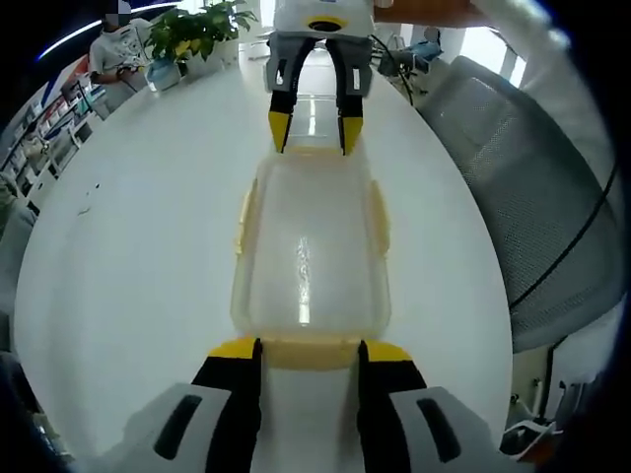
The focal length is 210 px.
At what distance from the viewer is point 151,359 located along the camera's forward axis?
0.112 metres

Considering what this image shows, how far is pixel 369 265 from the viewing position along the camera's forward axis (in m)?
0.153

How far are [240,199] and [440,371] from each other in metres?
0.226

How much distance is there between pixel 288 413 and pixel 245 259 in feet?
0.385

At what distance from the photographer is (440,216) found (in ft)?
0.594

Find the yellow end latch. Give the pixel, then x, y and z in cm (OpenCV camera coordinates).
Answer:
(309, 351), at (-0.2, 6.7, 11.9)

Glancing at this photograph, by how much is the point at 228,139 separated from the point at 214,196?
0.341 feet

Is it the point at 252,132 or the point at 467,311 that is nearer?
the point at 467,311

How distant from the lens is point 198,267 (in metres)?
0.151

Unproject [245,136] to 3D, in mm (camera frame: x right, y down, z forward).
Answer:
(-87, -140, 235)

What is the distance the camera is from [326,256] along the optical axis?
156 millimetres

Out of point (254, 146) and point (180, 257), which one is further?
point (254, 146)

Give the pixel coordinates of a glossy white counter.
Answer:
(128, 256)

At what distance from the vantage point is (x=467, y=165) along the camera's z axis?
0.235 meters

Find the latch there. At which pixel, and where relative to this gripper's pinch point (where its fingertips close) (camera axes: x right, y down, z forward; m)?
[315, 150], offset (0.006, -0.156, 0.093)

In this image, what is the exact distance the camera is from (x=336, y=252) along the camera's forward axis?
157 millimetres

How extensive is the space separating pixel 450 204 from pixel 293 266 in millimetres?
181

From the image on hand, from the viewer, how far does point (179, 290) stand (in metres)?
0.142

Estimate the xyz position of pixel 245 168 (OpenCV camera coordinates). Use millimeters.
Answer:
(-71, -81, 205)

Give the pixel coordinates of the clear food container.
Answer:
(309,252)
